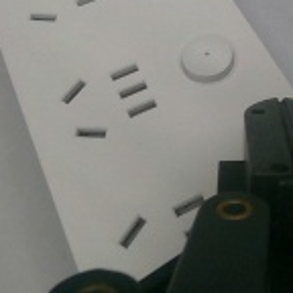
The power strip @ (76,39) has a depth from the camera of thirteen centimetres.
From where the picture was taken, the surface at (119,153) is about twelve centimetres away.
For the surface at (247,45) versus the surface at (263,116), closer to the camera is the surface at (263,116).
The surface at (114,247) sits ten centimetres from the camera.
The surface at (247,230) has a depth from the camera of six centimetres.
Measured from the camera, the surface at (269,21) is sixteen centimetres away.
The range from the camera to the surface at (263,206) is seven centimetres.
